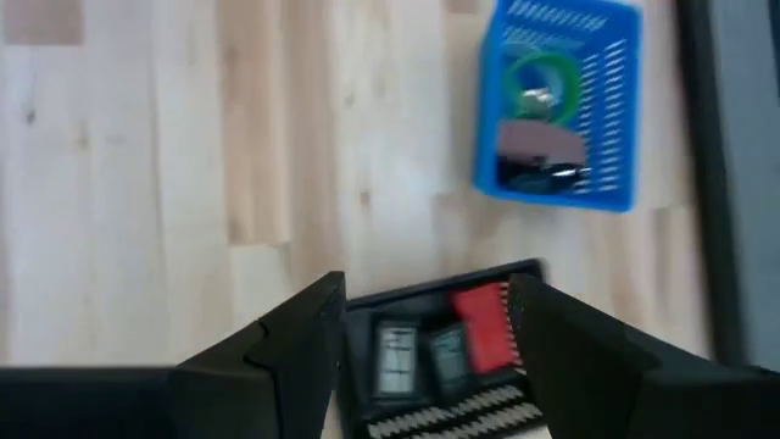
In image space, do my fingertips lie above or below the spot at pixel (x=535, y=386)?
above
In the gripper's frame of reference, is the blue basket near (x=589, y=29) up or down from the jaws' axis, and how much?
up 89 mm
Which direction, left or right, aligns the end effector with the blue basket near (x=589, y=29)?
right
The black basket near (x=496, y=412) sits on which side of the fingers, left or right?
right
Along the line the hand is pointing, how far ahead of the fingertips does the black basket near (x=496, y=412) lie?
117 mm
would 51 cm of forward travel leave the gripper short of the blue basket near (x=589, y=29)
no
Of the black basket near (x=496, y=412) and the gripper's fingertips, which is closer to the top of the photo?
the gripper's fingertips
